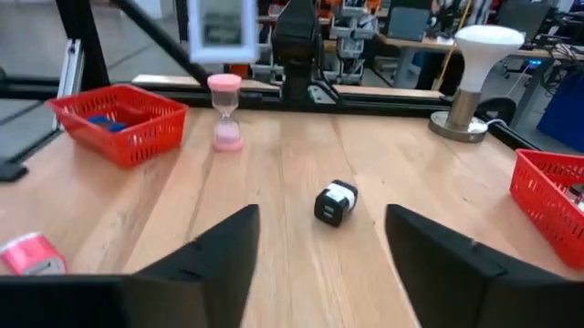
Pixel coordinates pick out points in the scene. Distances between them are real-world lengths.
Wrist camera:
Operator: Estimate the distance that separates the spot at x=368, y=256 and the spot at x=429, y=199.
Robot: roughly 13.4 cm
Operator: Distance of the spot at x=34, y=205 relative to the spot at x=553, y=199?
Robot: roughly 53.5 cm
Operator: how far away is the spot at x=319, y=310 from the spot at x=243, y=241
Robot: roughly 17.7 cm
